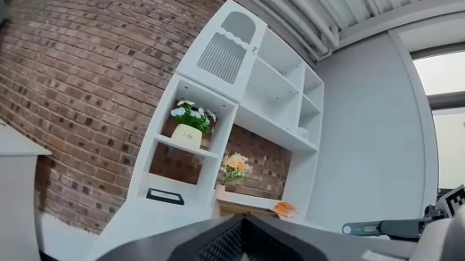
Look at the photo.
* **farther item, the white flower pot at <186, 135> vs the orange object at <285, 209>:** the orange object
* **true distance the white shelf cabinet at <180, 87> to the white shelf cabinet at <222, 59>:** 23 cm
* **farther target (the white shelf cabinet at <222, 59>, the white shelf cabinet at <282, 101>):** the white shelf cabinet at <282, 101>
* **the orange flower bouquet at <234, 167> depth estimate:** 60 cm
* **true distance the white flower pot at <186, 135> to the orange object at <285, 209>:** 78 cm
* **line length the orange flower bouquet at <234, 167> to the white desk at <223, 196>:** 19 cm
